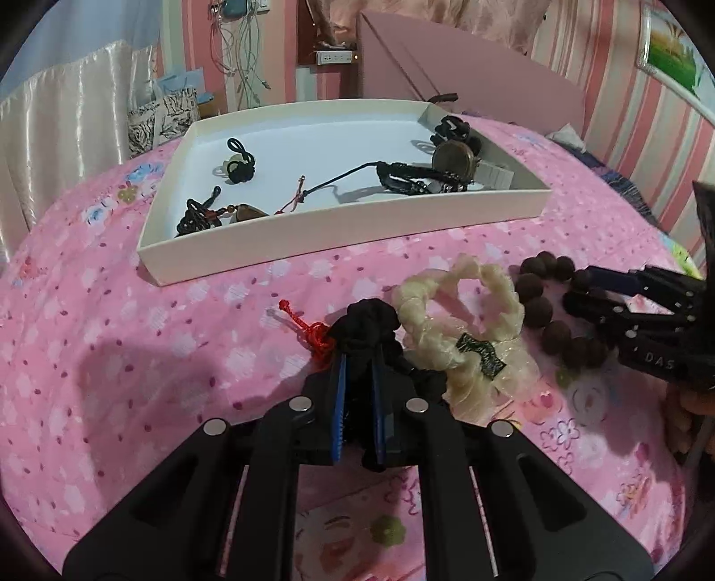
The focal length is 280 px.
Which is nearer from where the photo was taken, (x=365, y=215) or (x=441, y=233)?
(x=365, y=215)

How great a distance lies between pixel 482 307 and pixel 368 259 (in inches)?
2.95

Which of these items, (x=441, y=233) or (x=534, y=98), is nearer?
(x=441, y=233)

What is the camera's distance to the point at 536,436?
9.9 centimetres

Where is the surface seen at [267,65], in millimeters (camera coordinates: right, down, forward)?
(-349, -854, 775)

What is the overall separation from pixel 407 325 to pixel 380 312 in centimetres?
1.3

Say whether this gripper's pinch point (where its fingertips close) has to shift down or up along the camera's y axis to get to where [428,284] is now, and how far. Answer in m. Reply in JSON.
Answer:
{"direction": "up", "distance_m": 0.035}

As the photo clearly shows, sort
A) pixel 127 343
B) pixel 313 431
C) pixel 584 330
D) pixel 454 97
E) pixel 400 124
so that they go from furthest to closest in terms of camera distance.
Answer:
pixel 454 97
pixel 400 124
pixel 584 330
pixel 127 343
pixel 313 431

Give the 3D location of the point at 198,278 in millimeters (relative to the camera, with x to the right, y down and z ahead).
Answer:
(-97, -4, 149)

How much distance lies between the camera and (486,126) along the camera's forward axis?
369 mm

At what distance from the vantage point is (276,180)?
218mm

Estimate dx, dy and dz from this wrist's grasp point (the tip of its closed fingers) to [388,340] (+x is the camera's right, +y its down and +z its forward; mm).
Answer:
(14, -10, -11)

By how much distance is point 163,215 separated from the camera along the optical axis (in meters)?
0.159

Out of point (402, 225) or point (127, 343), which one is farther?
point (402, 225)

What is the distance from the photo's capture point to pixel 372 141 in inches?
11.24

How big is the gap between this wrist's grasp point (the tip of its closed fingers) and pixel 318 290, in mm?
43

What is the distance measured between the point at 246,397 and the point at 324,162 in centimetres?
21.3

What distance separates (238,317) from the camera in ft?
0.443

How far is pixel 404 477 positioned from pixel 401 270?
11.3cm

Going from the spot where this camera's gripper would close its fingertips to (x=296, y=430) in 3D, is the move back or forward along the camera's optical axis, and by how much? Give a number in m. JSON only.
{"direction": "back", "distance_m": 0.061}

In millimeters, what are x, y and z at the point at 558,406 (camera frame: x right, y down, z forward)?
(109, 66, 108)

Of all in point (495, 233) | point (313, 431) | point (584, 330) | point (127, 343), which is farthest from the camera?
point (495, 233)

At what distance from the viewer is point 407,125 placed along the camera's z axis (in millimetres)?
334

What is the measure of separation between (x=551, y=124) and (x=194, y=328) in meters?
2.134

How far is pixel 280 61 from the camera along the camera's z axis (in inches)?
30.80

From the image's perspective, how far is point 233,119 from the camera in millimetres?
269

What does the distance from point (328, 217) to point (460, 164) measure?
13.8 cm
